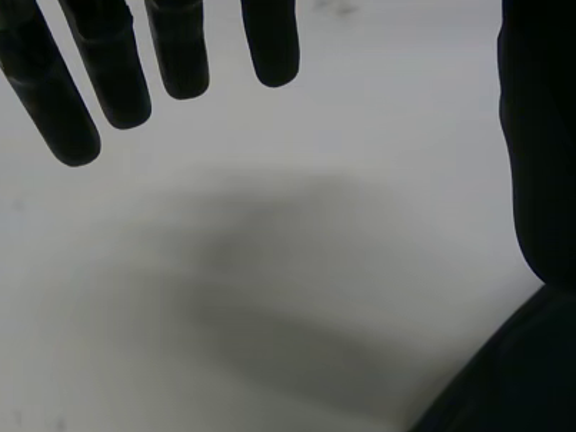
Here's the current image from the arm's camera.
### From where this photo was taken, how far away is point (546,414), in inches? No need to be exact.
7 in

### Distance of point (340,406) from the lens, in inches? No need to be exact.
8 in

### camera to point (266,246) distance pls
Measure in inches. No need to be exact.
10 in

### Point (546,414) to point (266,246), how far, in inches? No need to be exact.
5 in

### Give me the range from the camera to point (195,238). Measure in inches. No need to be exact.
10 in

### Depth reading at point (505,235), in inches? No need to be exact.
9 in

